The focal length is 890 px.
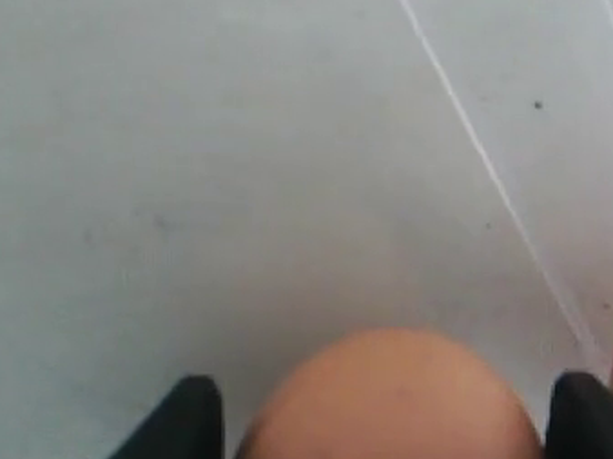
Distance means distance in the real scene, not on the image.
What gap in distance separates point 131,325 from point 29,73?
0.120 feet

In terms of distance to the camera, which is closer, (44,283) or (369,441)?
(369,441)

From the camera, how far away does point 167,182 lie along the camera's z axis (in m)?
0.119

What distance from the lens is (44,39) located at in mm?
109

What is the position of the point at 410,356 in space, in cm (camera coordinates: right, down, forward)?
(1.2, 1.4, 10.2)

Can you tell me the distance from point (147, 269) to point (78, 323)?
0.038 feet

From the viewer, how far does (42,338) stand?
124 mm

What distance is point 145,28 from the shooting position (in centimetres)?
11.1

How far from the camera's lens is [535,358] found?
5.71 inches

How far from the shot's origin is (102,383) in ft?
0.422

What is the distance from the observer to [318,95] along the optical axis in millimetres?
119

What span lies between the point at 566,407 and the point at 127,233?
60mm

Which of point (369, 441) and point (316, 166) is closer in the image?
point (369, 441)

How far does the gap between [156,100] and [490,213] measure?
5.2 centimetres

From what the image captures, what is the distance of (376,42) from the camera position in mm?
118

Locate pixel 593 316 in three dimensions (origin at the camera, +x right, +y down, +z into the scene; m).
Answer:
(0.047, 0.014, 0.145)

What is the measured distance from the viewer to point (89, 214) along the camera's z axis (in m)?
0.119

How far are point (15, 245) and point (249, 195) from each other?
0.030 meters

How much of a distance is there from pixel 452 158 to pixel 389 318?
2.6 centimetres

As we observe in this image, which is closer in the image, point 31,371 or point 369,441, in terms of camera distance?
point 369,441

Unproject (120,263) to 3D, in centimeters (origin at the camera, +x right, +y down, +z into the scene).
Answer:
(-2.5, 0.5, 12.2)
